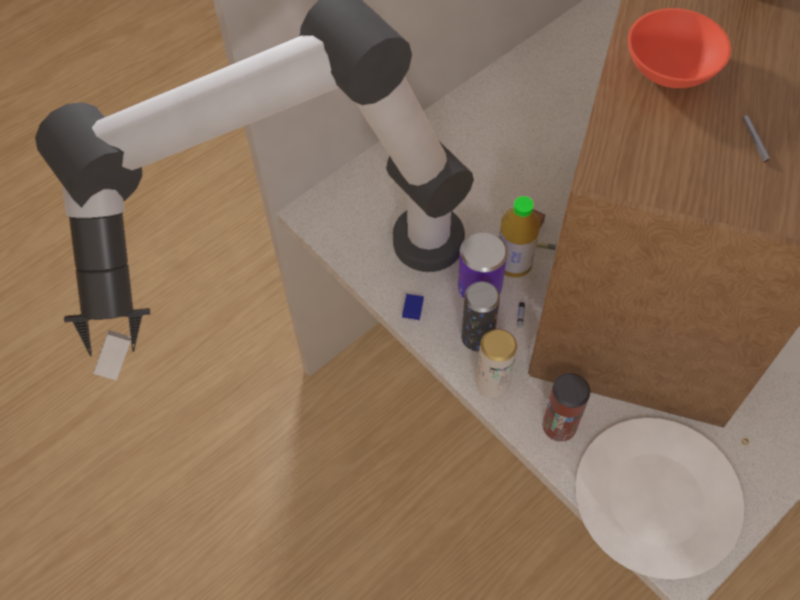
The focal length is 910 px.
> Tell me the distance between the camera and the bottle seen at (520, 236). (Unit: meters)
1.42
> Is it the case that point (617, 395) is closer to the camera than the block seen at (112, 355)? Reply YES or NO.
NO
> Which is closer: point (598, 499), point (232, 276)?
point (598, 499)
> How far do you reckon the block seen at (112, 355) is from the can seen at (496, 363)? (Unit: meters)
0.53
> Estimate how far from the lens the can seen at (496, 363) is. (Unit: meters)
1.30
